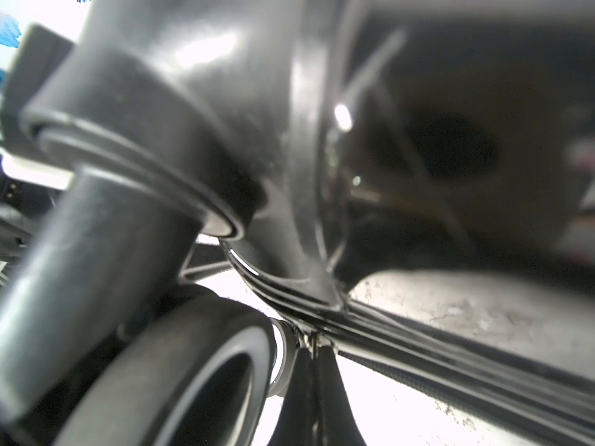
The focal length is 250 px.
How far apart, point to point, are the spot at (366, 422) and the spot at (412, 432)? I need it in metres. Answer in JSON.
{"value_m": 0.035}
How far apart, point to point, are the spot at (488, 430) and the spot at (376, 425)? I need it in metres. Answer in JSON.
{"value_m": 0.079}
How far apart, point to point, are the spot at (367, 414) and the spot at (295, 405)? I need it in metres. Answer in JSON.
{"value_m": 0.175}
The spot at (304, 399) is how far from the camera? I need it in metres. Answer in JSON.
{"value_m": 0.070}
